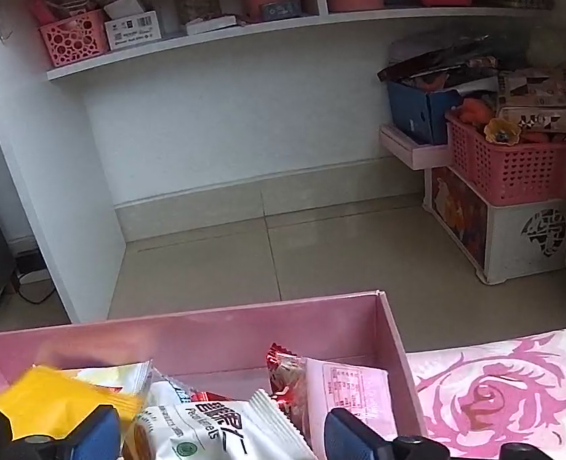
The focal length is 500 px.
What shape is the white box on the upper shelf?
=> It is rectangular.
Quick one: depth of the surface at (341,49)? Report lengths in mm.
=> approximately 992 mm
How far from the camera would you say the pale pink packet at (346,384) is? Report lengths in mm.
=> approximately 194 mm
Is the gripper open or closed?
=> It is open.
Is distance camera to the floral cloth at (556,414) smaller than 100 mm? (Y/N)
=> N
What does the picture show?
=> A gripper is over a pink box of packaged items, with a tiled floor, a white shelf and storage baskets behind it.
